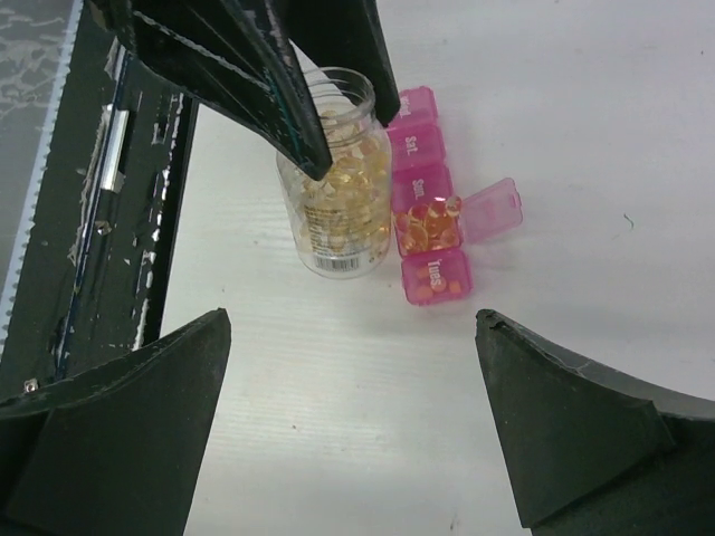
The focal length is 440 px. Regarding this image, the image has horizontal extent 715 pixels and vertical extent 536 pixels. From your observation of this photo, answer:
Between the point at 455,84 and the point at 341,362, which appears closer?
the point at 341,362

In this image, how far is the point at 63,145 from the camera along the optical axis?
0.356 metres

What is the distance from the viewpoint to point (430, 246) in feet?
0.859

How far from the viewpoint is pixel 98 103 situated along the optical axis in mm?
358

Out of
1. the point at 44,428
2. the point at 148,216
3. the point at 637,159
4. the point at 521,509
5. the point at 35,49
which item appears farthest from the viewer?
the point at 35,49

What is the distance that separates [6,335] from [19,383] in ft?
0.133

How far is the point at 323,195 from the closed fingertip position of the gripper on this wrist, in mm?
59

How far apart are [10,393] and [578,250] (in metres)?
0.403

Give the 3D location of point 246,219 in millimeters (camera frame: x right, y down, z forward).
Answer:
(-80, -36, 315)

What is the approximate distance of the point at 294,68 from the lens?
13.7 centimetres

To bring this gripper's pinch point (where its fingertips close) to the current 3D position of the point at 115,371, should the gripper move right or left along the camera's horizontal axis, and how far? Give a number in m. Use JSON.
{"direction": "left", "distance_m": 0.050}

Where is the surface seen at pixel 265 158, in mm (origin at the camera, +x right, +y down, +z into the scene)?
(-68, -83, 323)

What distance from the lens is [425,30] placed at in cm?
32.1

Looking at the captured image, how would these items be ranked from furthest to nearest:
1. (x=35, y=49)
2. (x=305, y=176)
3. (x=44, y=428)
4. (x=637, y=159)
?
(x=35, y=49), (x=637, y=159), (x=305, y=176), (x=44, y=428)

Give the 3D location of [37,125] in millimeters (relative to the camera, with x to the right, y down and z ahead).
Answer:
(-272, -122, 367)

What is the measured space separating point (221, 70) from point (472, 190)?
0.603 feet

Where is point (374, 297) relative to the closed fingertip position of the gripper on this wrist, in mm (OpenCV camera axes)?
(13, 1, 135)

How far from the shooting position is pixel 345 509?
25.9cm

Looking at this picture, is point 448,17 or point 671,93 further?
point 448,17

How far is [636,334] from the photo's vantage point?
0.822 ft

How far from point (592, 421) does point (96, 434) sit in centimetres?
8.7

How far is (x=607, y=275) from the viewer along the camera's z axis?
261 millimetres

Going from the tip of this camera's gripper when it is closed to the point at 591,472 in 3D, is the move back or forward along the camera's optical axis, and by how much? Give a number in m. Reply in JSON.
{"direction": "back", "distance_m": 0.072}

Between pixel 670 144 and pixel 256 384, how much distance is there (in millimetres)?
305

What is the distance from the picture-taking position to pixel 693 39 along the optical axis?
282 millimetres

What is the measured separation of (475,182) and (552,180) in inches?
1.90

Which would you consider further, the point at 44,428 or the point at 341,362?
the point at 341,362
